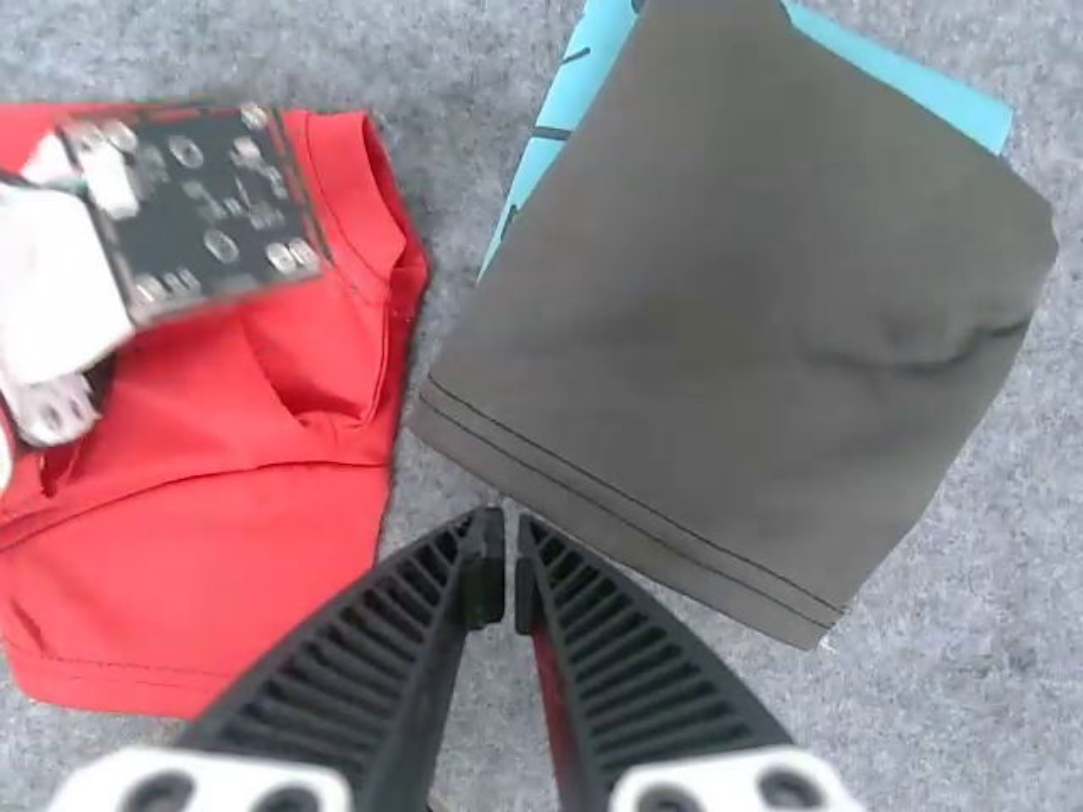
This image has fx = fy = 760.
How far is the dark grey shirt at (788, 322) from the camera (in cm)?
24.6
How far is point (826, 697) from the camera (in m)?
0.31
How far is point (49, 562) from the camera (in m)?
0.26
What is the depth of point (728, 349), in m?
0.24
